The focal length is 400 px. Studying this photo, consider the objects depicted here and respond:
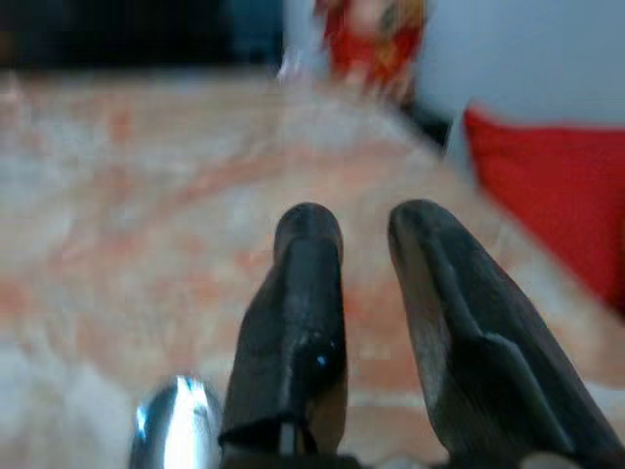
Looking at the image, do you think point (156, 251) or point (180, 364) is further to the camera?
point (156, 251)

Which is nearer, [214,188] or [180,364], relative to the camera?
[180,364]

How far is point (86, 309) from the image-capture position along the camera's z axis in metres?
0.225

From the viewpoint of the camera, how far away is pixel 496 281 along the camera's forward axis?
66 mm

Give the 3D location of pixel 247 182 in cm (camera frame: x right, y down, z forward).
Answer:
(-5.9, -4.3, 35.2)

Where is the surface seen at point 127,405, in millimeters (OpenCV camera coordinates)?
(-84, 79, 176)

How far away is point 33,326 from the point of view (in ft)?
0.702

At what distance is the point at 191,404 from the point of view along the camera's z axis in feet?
0.500

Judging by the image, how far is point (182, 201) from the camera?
32.3cm

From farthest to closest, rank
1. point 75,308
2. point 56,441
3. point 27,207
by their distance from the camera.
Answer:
point 27,207 → point 75,308 → point 56,441

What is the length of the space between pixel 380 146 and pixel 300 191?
0.443 feet

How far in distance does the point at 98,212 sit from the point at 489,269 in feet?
1.037

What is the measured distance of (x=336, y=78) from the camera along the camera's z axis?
778 millimetres

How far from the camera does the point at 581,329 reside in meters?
0.221

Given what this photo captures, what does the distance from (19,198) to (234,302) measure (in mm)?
231

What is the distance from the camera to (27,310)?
22.4 cm

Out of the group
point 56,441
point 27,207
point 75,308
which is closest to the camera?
point 56,441

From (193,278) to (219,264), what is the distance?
0.064 feet

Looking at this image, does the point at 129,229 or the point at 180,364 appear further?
the point at 129,229

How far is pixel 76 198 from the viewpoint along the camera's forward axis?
1.069 feet

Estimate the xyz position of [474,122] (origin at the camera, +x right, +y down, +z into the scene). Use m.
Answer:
(0.363, -0.244, 0.882)

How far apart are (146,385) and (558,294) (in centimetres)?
24.2

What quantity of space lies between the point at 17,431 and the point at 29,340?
54mm
